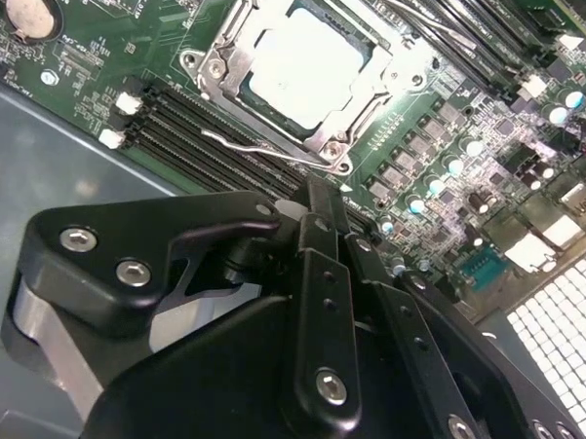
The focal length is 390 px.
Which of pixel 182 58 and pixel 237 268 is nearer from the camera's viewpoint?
pixel 237 268

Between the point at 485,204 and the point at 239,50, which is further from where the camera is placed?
the point at 485,204

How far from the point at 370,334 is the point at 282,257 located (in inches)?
1.39

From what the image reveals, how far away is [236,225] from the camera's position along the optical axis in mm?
101

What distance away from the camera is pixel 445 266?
24.7 centimetres

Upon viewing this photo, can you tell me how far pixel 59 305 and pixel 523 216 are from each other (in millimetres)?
228

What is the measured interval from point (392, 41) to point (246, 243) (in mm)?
130

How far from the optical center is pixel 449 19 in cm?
17.5

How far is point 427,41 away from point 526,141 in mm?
79

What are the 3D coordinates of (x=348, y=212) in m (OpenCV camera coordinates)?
(0.032, -0.004, 0.221)

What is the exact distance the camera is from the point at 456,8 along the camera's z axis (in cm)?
17.3

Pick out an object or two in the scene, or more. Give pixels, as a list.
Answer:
- thin lever wire (245, 148)

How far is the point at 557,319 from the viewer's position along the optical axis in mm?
192

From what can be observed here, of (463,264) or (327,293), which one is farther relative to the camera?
(463,264)

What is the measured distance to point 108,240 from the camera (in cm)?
7.4

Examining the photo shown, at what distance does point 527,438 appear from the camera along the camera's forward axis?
7.5 centimetres

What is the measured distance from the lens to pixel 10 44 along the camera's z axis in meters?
0.182

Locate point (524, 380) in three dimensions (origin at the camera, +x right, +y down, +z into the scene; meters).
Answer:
(0.055, 0.039, 0.092)
